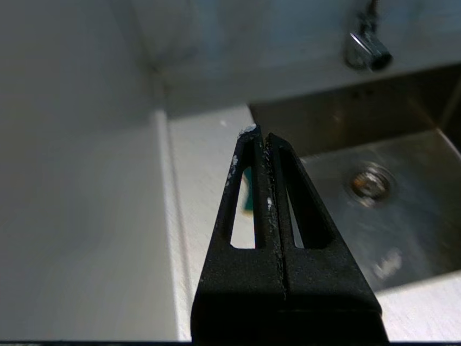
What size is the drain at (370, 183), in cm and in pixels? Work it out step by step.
Real size ≈ 8.8 cm
Edges: (358, 171), (385, 198)
Apparent size = √((385 − 358)² + (198 − 171)²) = 38 px
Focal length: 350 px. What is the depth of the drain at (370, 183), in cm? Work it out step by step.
Depth = focal length × real size ÷ apparent size = 350 × 8.8 ÷ 38 = 81.1 cm
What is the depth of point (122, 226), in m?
0.32
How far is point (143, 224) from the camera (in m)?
0.37
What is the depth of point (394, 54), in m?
0.75
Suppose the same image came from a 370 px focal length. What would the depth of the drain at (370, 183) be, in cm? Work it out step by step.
Depth = focal length × real size ÷ apparent size = 370 × 8.8 ÷ 38 = 85.7 cm
